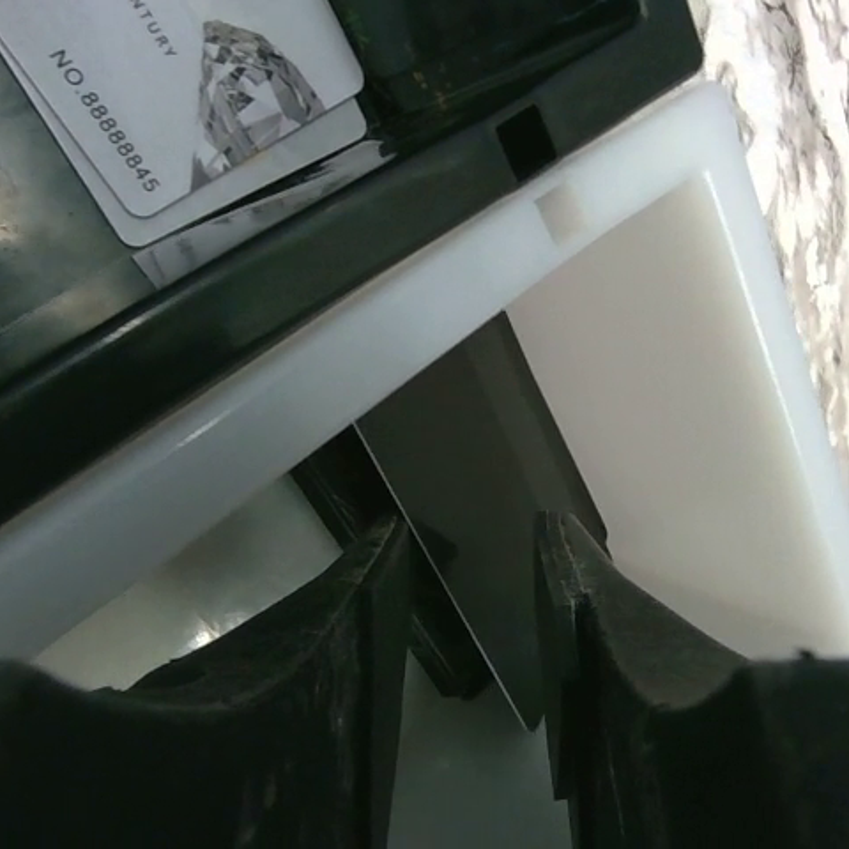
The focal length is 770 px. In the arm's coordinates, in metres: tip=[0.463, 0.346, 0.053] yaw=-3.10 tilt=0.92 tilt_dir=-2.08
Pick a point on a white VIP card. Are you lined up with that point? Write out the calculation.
White VIP card: at (179, 84)
Where the gripper would land, going straight down: (428, 506)
Gap right in the picture ~ -0.045 m
Gap up in the picture ~ 0.081 m
Picture right, in the arm's axes = (cos(yaw), sin(yaw)) = (cos(-3.10), sin(-3.10)) = (-0.999, -0.042)
Picture up, in the arm's axes = (-sin(yaw), cos(yaw)) = (0.042, -0.999)
Move = gap right * picture right + gap up * picture up = -0.045 * (-0.999, -0.042) + 0.081 * (0.042, -0.999) = (0.048, -0.079) m
Target = tip + move = (0.463, 0.346) + (0.048, -0.079) = (0.511, 0.267) m
Distance to move = sqrt(0.048**2 + (-0.079)**2) = 0.092 m
Lined up (within 0.02 m)? 0.092 >= 0.02, so no
